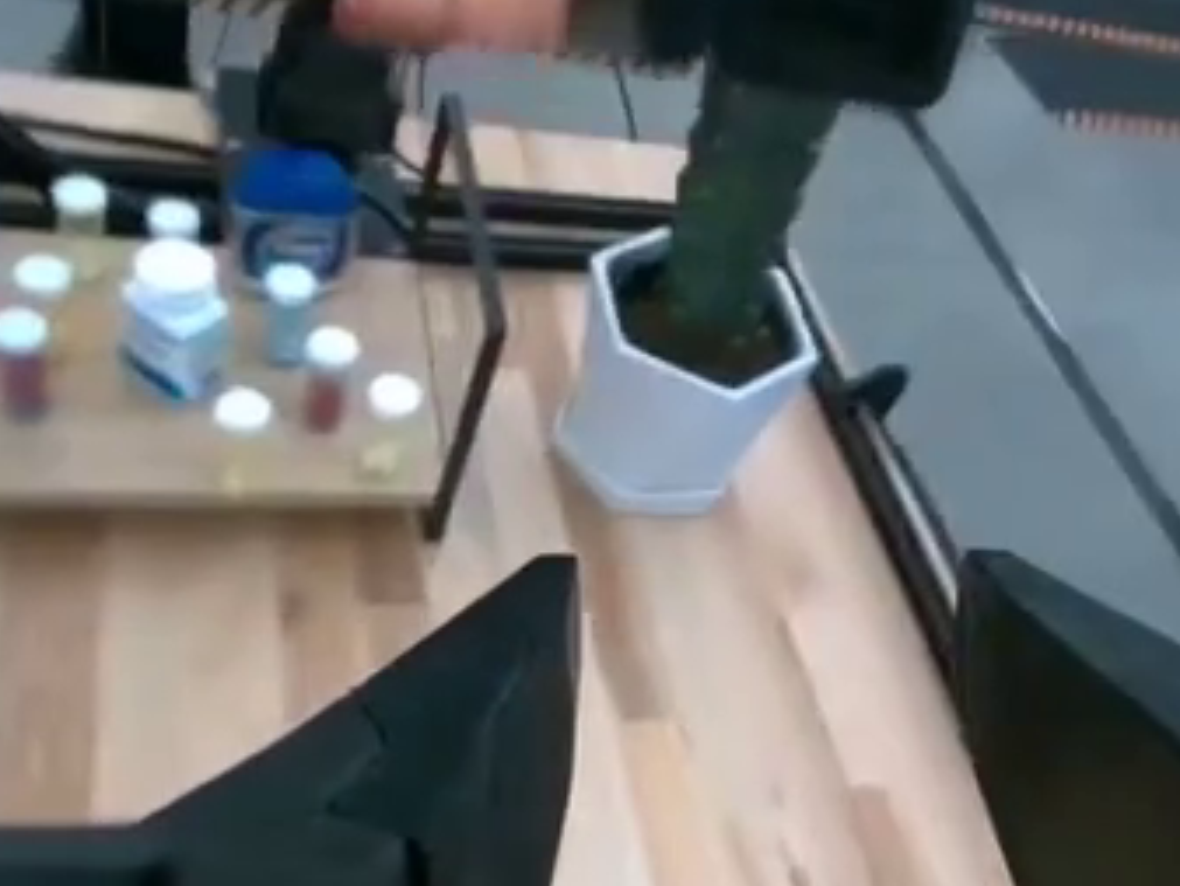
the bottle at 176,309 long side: 86mm.
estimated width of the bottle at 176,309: 51mm.
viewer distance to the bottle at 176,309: 585mm.
